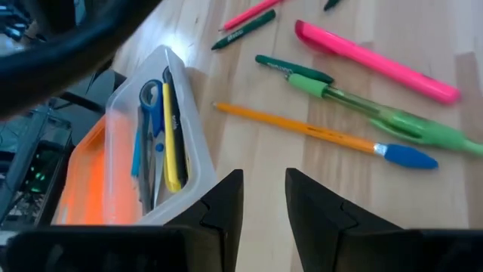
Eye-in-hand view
shift to point the jaws at the green pen located at (411, 128)	3 inches to the right, 1 inch up
the pink highlighter located at (318, 38) or the orange pencil located at (398, 154) closer to end-of-arm tool	the orange pencil
the green pen located at (411, 128) observed depth	5 inches
